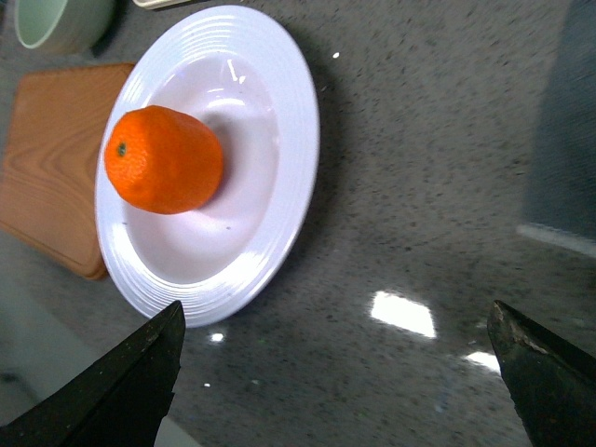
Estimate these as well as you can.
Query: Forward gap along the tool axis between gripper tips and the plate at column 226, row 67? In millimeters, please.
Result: 213 millimetres.
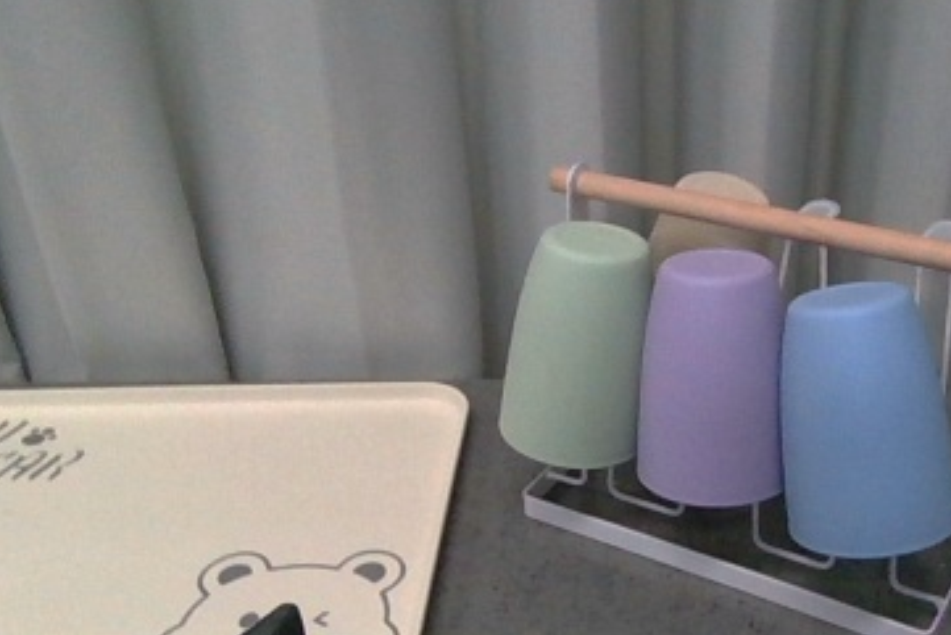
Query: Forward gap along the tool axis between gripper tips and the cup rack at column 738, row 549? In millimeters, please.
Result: 353 millimetres.
